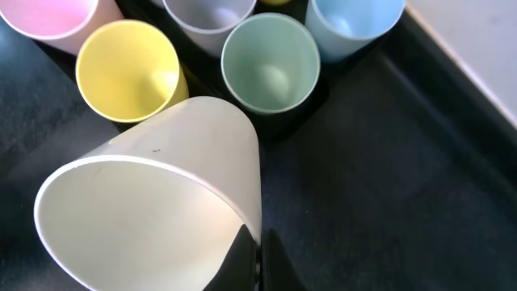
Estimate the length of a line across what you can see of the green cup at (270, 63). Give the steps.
Physical size ≈ 7.7 cm
Endpoints: (235, 28), (306, 98)
Apparent size = √((306 - 235)² + (98 - 28)²) = 100 px
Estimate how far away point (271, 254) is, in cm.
7.6
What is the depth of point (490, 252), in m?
0.287
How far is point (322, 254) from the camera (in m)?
0.285
